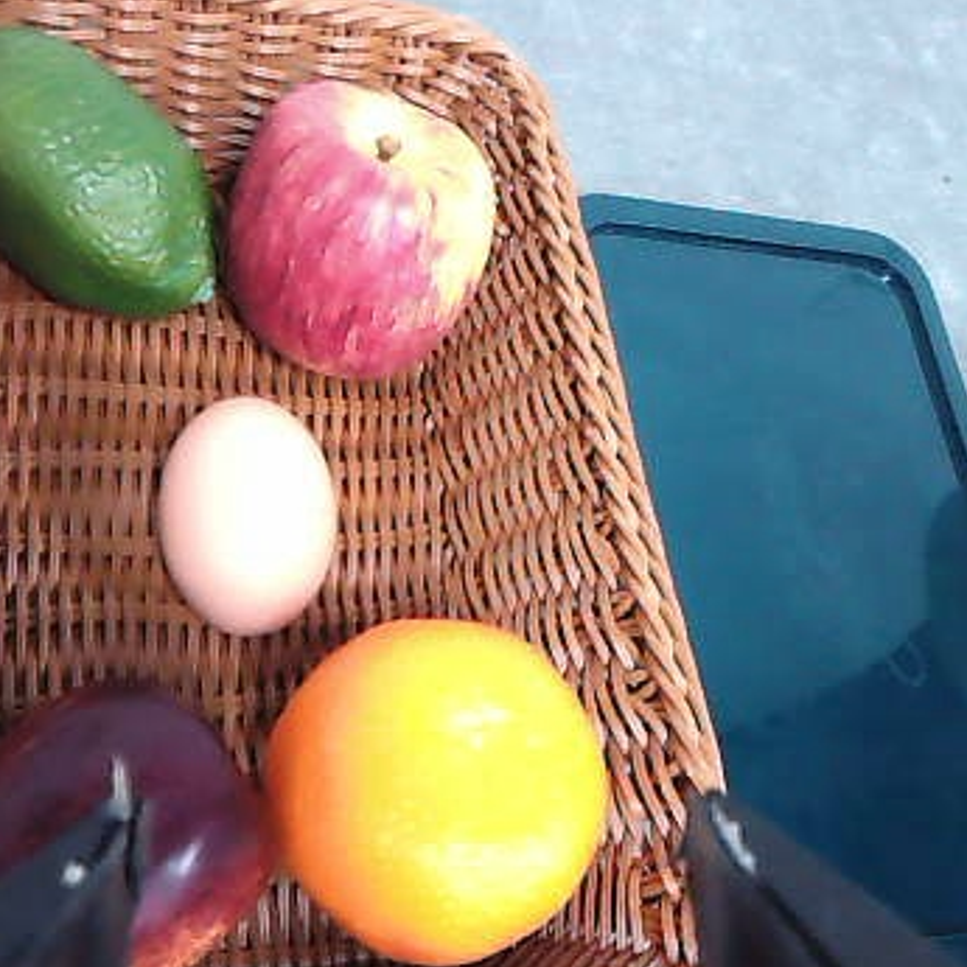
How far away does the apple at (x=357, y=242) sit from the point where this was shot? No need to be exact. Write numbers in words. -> thirty-two centimetres
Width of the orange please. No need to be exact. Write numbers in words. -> seven centimetres
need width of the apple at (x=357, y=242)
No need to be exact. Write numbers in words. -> seven centimetres
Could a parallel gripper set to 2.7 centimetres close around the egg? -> no
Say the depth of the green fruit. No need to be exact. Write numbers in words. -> thirty-one centimetres
